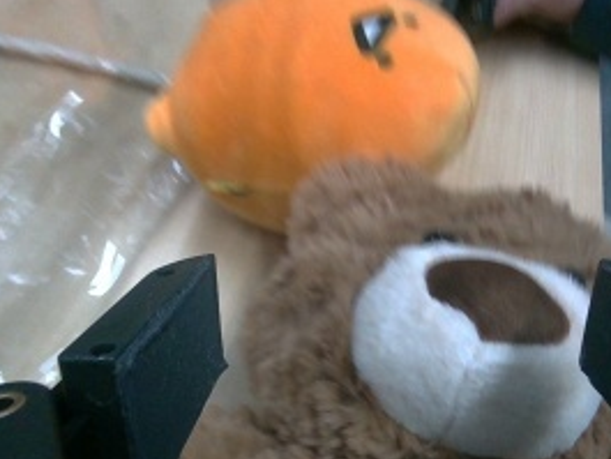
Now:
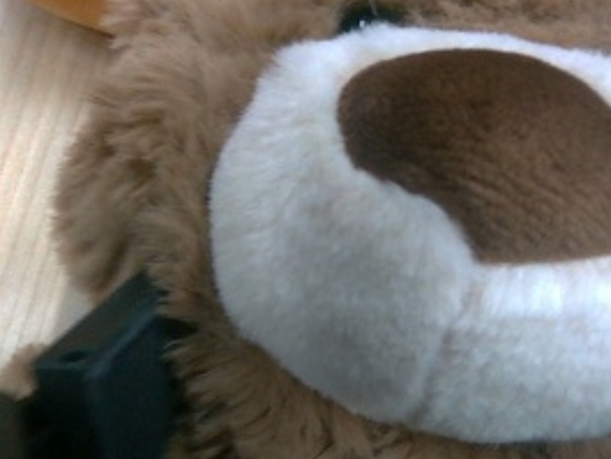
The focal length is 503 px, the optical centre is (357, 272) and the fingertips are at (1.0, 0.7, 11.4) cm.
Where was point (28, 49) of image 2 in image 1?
[209, 232]
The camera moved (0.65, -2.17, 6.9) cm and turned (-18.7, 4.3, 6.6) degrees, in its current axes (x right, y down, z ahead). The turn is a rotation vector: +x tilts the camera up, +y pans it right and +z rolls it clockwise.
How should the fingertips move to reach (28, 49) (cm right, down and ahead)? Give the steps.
Same point in image 1: (209, 232)
Lens distortion: small
Without the rotation = (209, 232) rotated by (18.7, -4.3, -6.6) degrees = (139, 75)
Disparity in x = 139 - 28 = 111 px
Pixels from centre = 139 - 357 = -218 px
Depth = (focal length * move right - pixels from centre * move ahead) / disparity = (503 * 0.65 - (-218) * 6.9) / 111 = (326.95 - (-1504.2)) / 111 = 1831.15 / 111 = 16.5 cm
Right of the camera = (x - centre x) * depth / focal length = (28 - 357) * 16.5 / 503 = -10.8 cm
Down from the camera = (y - centre y) * depth / focal length = (49 - 272) * 16.5 / 503 = -7.3 cm
From the fingertips = (right, down, depth) - fingertips = (-10.8, -7.3, 16.5) - (1.0, 0.7, 11.4) = (-11.8, -8.0, 5.1) cm
Between the fingers? no
